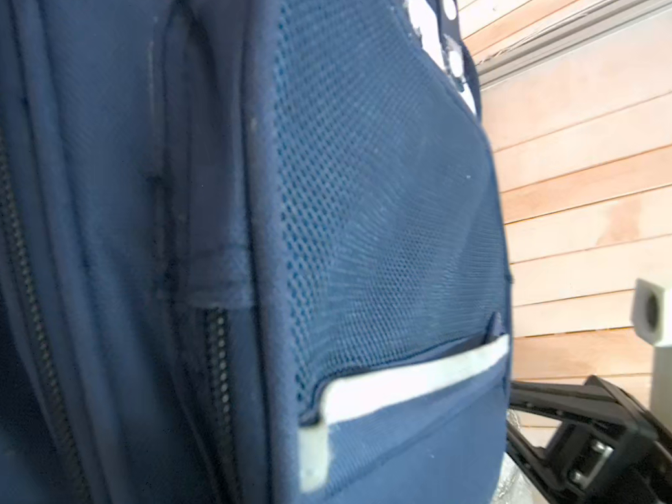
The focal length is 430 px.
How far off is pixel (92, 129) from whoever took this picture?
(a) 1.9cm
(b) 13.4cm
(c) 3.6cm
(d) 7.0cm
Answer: d
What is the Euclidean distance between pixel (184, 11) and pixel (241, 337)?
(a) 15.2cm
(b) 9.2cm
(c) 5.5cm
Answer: c
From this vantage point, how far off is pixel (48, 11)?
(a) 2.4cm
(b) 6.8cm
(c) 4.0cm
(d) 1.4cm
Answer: b
